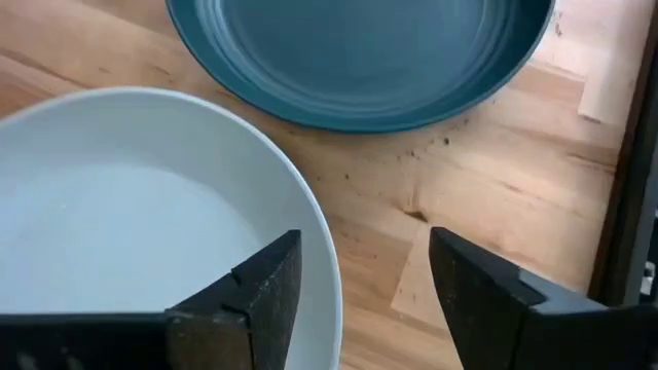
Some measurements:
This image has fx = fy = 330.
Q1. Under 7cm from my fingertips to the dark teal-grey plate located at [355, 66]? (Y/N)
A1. N.

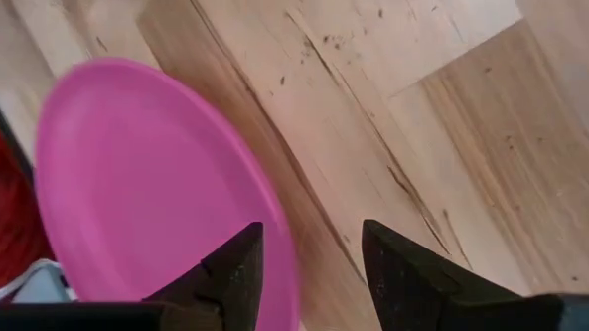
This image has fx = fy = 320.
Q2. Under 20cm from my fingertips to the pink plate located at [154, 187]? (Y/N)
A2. Y.

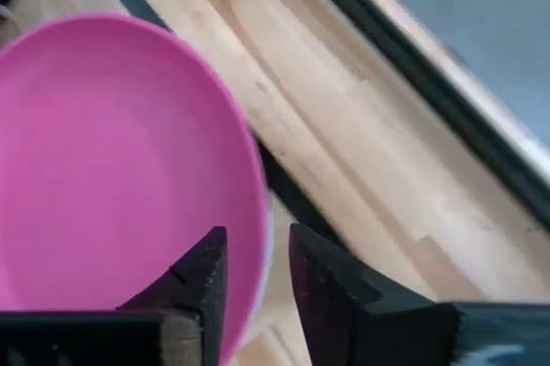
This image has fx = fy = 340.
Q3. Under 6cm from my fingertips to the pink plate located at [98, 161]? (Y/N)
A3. N.

